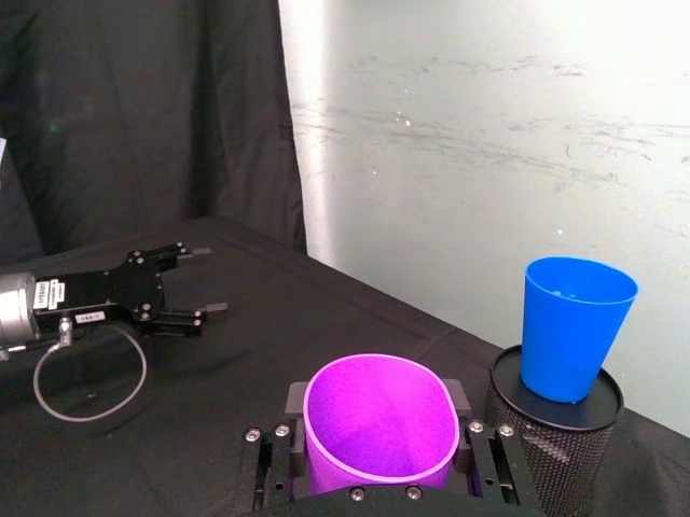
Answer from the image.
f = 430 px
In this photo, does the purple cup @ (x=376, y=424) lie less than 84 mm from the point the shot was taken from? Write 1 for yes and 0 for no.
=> 0
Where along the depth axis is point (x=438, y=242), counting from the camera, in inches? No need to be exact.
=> Approximately 34 in
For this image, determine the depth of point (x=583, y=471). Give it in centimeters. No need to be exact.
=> Approximately 27 cm
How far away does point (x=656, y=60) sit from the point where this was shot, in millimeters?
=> Approximately 533 mm
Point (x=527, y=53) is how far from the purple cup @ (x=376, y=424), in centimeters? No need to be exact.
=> Approximately 66 cm
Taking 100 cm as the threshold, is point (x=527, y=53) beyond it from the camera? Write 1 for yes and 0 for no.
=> 0
